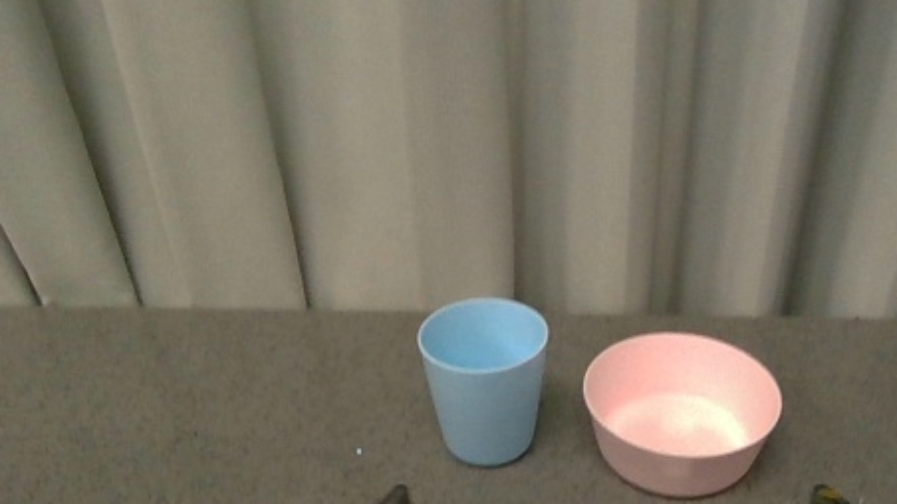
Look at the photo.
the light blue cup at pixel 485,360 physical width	7 cm
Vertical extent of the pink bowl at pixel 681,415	5 cm
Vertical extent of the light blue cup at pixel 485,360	8 cm
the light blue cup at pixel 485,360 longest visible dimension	10 cm
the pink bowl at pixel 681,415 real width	12 cm
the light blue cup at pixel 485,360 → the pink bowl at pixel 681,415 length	14 cm
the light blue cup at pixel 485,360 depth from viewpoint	50 cm
